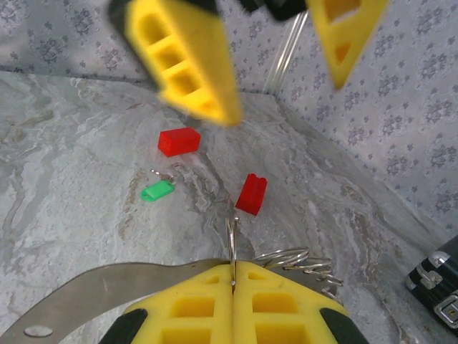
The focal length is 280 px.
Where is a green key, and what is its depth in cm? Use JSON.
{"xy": [158, 190], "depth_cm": 35.9}
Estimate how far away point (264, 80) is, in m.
0.861
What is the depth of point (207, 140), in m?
0.509
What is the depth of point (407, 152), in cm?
57.7
